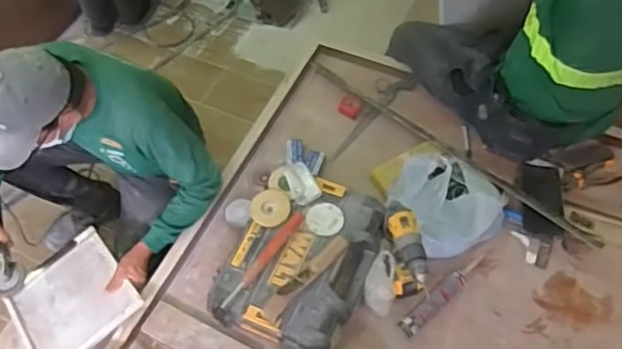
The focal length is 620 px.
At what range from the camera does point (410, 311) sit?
157.0cm

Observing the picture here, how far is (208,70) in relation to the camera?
2.598 metres

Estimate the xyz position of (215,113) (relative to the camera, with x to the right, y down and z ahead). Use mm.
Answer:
(-371, -236, 2409)

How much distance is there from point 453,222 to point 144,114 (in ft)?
2.655

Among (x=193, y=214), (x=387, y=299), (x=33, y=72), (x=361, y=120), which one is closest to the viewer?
(x=33, y=72)

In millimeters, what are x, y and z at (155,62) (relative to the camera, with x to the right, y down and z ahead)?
(-651, -473, 2621)

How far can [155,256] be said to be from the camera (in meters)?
1.642

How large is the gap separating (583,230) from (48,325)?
1393mm

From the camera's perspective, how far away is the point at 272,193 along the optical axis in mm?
1615

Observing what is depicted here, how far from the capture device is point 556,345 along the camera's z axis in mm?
1461

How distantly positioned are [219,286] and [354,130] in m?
0.642

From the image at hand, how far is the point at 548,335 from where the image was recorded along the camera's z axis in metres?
1.481

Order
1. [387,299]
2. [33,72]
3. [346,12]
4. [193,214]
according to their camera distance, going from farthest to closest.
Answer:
[346,12] → [193,214] → [387,299] → [33,72]

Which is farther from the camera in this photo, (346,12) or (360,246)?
(346,12)

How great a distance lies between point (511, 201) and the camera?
65.64 inches

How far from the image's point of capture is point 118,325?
5.085 ft

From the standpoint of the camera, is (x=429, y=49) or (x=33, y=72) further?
(x=429, y=49)

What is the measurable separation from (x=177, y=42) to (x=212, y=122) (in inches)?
19.86

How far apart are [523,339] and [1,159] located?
127.0cm

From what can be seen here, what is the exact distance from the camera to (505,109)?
156.0cm

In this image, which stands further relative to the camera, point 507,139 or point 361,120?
point 361,120

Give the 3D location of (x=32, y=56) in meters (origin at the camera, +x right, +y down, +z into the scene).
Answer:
(-0.578, -0.244, 1.295)

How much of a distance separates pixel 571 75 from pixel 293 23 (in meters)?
1.489
